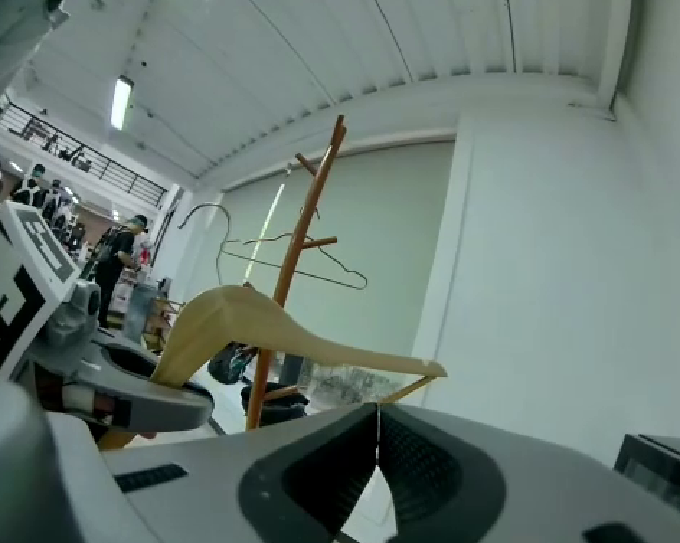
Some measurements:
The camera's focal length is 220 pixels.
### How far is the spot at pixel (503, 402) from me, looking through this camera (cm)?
~55.1cm

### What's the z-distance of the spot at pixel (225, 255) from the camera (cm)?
~254.8cm

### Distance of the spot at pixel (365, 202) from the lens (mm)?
~1516mm

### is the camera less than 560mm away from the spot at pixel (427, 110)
No

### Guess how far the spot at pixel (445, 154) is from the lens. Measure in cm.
~128.1cm

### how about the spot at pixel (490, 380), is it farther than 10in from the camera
Yes

